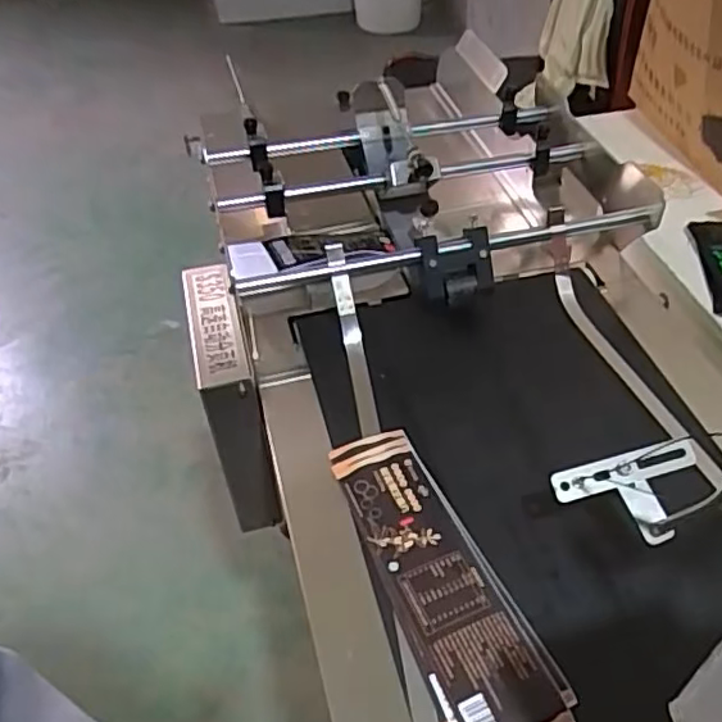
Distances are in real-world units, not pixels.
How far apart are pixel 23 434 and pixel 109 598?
0.425 meters

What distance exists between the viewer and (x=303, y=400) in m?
0.704

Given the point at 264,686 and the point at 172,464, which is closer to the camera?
the point at 264,686

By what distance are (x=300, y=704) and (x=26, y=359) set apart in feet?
3.242

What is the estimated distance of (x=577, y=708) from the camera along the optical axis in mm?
423

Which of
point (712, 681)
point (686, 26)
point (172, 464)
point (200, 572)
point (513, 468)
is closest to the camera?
point (712, 681)

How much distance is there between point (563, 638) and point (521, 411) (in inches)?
7.14

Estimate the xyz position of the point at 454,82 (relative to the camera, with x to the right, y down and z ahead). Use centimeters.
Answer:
(12.9, -37.4, 98.4)

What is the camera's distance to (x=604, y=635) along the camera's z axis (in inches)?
17.81

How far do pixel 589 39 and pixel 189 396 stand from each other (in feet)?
3.421

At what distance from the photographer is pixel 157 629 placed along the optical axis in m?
1.182

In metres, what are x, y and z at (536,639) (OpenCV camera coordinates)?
(0.114, 0.180, 0.451)

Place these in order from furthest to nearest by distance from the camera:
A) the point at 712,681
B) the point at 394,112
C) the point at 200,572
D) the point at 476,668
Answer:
the point at 200,572 > the point at 394,112 > the point at 476,668 > the point at 712,681

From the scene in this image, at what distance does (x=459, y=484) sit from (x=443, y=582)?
3.37 inches

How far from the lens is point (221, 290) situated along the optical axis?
0.702 metres

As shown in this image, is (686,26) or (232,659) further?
(232,659)

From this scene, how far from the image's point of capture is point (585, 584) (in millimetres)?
484

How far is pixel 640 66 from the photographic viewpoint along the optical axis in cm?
116.7

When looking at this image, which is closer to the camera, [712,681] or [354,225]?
[712,681]

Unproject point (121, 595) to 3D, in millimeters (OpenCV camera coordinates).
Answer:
(-396, 393, 1223)

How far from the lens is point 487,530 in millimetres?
514

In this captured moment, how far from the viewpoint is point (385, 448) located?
564mm

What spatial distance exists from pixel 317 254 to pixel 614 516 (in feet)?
1.290
